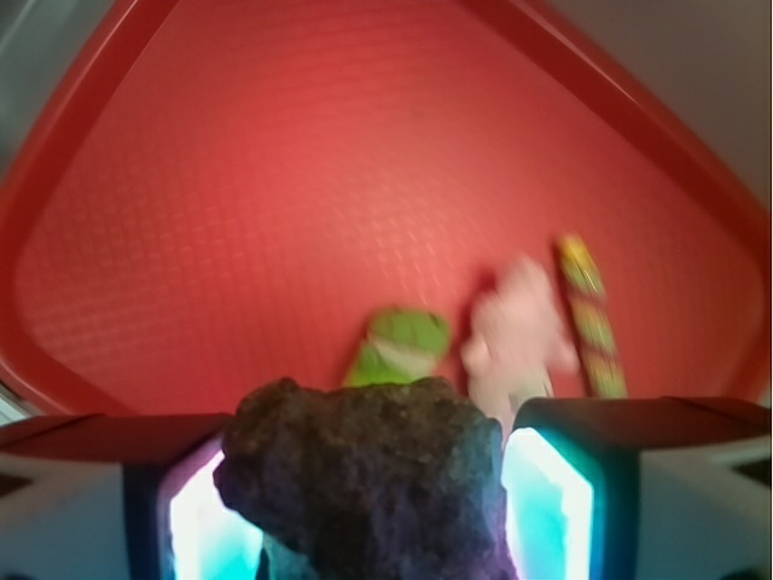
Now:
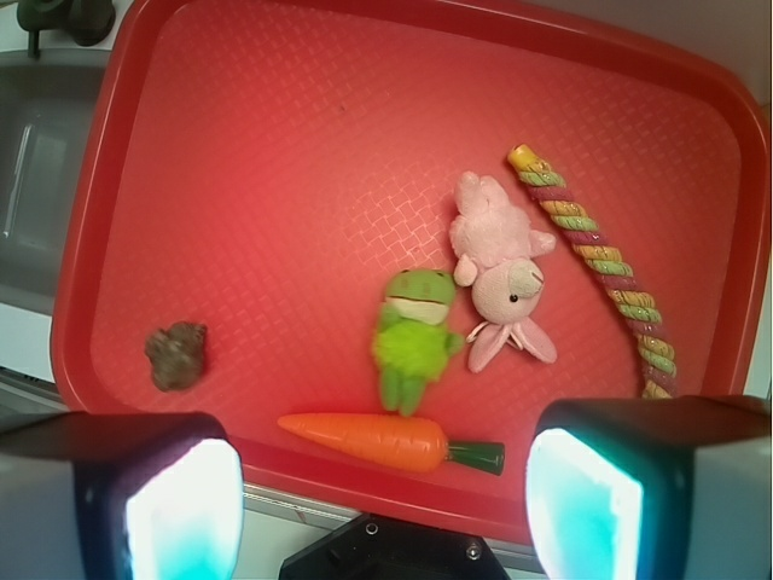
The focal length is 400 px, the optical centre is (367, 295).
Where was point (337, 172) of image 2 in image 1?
[384, 181]
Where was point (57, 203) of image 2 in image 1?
[36, 72]
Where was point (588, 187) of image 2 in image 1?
[622, 307]
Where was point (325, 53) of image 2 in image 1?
[424, 41]
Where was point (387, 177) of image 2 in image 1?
[434, 210]
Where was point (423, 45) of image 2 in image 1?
[530, 85]
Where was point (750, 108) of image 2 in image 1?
out of view
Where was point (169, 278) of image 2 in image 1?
[141, 220]
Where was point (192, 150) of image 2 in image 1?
[226, 81]
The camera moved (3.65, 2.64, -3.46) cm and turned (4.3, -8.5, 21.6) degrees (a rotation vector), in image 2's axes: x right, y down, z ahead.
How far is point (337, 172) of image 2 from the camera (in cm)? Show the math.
Same point in image 1: (384, 181)
Lens distortion: small
Corrected for the turn = (384, 181) rotated by (-4.3, 8.5, -21.6) degrees = (404, 202)
Parallax in x = 404 - 337 = 67 px
Pixels from centre = 404 - 367 = 37 px
Depth = (focal length * move right - pixels from centre * move ahead) / parallax = (400 * 3.65 - 37 * (-3.46)) / 67 = (1460 - (-128.02)) / 67 = 1588.02 / 67 = 23.7 cm
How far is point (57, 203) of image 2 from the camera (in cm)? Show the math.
Same point in image 1: (36, 72)
Lens distortion: too large to triangulate
Depth ≈ 25.8 cm
